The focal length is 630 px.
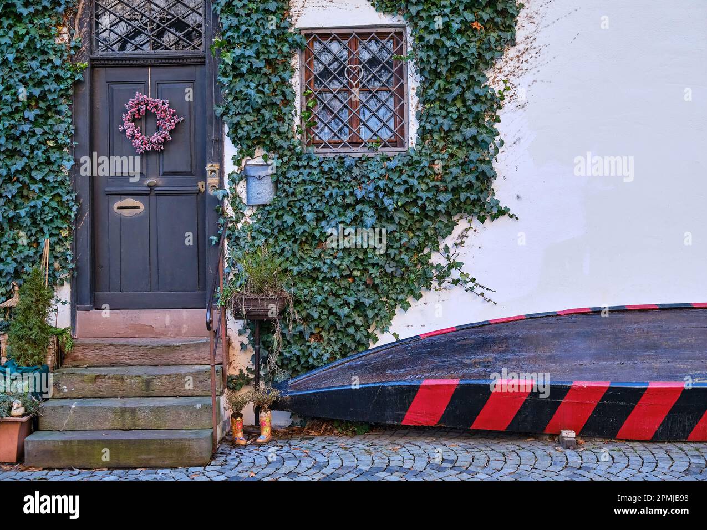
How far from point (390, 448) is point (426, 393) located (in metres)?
0.50

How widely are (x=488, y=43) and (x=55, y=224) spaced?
3.87 m

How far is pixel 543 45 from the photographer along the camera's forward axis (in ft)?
17.0

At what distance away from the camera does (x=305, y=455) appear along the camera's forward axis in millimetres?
4439

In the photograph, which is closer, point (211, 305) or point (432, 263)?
point (211, 305)

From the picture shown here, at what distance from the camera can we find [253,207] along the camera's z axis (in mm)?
5238

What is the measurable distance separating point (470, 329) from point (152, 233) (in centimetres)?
282

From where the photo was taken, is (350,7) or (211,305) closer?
(211,305)

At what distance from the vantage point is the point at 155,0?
213 inches

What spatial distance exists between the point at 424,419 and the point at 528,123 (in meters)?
2.57

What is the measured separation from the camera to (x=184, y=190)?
5365 millimetres

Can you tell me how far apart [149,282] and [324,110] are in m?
2.10

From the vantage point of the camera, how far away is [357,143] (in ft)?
17.5

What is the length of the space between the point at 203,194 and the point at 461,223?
2.20m

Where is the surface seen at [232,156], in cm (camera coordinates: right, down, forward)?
(-101, -90, 522)

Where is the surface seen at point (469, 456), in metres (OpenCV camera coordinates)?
(0.80, 1.33, 4.35)

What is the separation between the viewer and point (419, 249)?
521cm

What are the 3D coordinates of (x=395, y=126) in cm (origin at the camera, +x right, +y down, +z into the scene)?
(35, -118, 531)

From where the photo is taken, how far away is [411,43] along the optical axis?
5209 mm

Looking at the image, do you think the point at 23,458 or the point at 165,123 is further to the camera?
the point at 165,123

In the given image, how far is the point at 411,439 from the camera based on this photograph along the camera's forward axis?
4.80m
